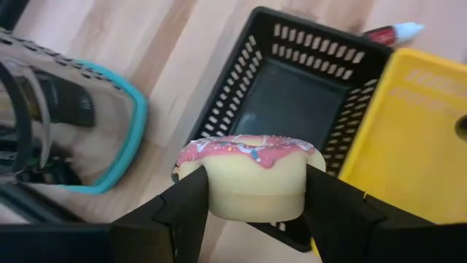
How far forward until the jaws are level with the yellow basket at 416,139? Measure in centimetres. 9.7cm
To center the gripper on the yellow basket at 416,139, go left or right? Right
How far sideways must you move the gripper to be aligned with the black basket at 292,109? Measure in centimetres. Right by 4.6cm
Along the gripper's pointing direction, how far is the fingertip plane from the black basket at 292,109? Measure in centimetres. 12.8cm
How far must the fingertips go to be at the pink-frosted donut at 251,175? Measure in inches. 0.8in
